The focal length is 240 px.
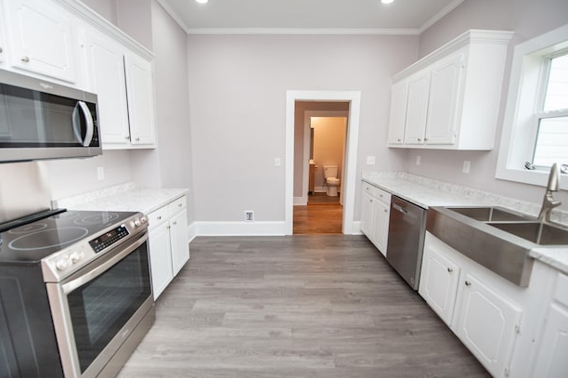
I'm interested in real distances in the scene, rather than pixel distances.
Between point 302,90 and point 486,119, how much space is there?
2.30 m

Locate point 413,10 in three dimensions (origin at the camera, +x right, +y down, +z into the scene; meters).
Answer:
(1.61, -2.21, 2.96)

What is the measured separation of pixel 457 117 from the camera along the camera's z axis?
2294 millimetres

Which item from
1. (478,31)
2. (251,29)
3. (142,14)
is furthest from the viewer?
(251,29)

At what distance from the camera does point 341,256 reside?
3.25 metres

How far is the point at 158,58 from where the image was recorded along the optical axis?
2749 mm

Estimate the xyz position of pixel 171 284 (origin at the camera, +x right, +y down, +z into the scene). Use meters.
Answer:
(-1.21, 1.02, 2.60)

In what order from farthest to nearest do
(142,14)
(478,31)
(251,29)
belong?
(251,29), (142,14), (478,31)

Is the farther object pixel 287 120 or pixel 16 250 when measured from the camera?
pixel 287 120

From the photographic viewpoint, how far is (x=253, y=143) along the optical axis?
3.77 metres

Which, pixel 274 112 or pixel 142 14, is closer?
pixel 142 14

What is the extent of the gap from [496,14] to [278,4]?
7.26 ft

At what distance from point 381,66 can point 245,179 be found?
106 inches

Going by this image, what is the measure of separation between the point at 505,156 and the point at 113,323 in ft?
10.7

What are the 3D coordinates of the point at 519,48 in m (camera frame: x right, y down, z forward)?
(1.97, -1.17, 2.00)

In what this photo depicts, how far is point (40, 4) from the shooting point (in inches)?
55.7

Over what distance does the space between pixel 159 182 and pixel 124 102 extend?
0.92 m

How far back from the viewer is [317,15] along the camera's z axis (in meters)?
3.08

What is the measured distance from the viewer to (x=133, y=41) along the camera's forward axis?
7.34 ft

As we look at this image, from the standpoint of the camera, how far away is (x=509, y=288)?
1408 mm

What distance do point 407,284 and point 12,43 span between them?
356 centimetres

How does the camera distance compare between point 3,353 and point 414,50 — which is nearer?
point 3,353

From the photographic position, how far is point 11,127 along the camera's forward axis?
1.17m
